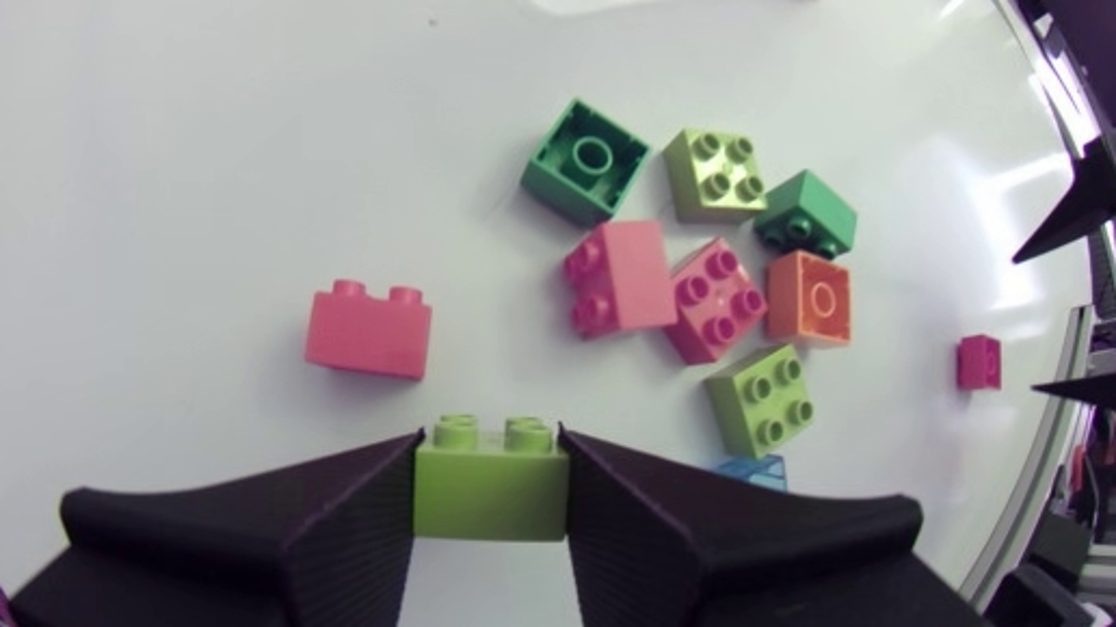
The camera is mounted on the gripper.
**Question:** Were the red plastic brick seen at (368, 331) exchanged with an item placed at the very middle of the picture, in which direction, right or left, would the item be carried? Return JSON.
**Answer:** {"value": "left"}

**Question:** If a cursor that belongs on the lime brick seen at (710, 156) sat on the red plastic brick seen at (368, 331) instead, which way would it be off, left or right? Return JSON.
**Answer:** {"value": "left"}

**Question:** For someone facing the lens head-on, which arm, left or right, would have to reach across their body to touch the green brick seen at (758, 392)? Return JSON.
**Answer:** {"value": "right"}

